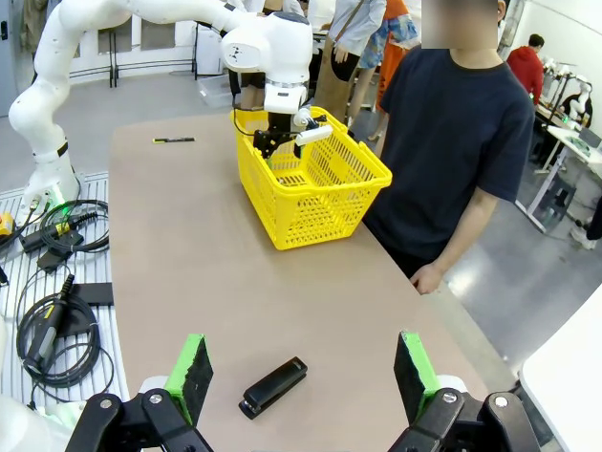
Give the depth of the surface at <323, 12> relative to the camera.
1. 322 cm
2. 227 cm
3. 456 cm
4. 645 cm
Answer:
2
Estimate how far from the lens the surface at <161, 247> is.
1. 213 cm
2. 121 cm
3. 69 cm
Answer:
3
What distance separates the surface at <62, 398> from the camera?
1. 11 cm
2. 52 cm
3. 24 cm
Answer:
2
Give me the range from the camera to the surface at <34, 21>.
1. 410 cm
2. 221 cm
Answer:
2
